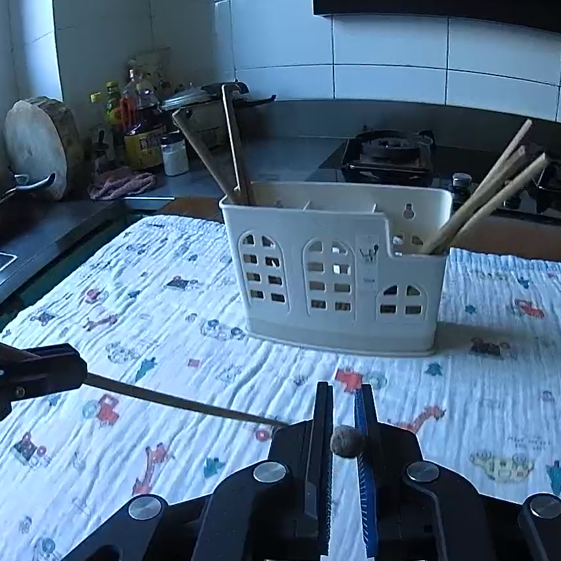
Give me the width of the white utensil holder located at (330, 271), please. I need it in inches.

7.3 in

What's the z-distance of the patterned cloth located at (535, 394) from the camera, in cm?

32.6 cm

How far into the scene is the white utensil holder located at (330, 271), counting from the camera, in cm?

33.5 cm

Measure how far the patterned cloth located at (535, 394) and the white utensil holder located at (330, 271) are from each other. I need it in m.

0.217 m

